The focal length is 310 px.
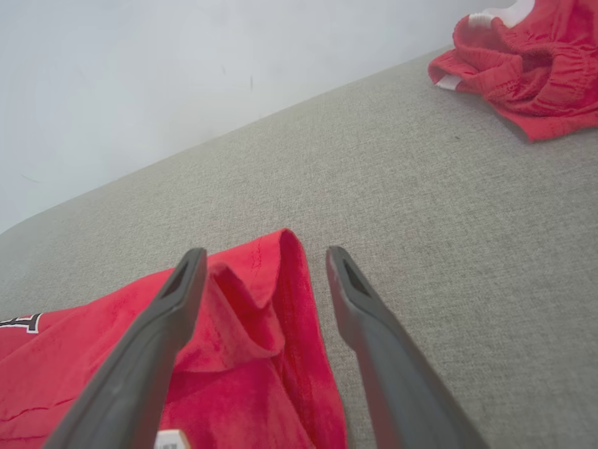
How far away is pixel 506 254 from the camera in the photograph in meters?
0.139

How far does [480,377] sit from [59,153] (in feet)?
2.300

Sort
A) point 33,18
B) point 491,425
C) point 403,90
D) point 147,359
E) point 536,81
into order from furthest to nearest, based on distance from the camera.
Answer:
point 33,18
point 403,90
point 536,81
point 491,425
point 147,359

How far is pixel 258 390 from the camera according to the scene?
0.375 ft

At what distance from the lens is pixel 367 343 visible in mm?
73

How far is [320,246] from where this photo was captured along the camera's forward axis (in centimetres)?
17.5

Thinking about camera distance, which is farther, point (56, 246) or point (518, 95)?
point (56, 246)

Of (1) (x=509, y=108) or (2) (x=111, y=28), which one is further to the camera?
(2) (x=111, y=28)

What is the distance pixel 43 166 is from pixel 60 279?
45.9 centimetres

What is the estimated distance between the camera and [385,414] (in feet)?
0.207

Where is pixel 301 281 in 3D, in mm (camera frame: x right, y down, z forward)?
(1, 29, 155)

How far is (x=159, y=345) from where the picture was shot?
0.067m

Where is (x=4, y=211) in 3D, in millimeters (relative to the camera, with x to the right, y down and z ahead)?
(-681, -29, 640)

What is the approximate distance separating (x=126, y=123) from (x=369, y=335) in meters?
0.570

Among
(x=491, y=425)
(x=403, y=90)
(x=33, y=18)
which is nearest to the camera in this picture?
(x=491, y=425)

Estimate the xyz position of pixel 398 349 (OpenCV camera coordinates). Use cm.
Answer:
(2.2, 2.7, 6.9)

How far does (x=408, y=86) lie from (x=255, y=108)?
0.296 m

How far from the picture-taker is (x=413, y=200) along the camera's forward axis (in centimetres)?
17.3

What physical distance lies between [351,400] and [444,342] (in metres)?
0.044

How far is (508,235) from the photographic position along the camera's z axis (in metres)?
0.143

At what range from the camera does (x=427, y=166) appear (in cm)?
18.6

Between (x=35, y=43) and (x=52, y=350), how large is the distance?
507 millimetres

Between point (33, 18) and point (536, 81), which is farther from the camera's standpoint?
point (33, 18)
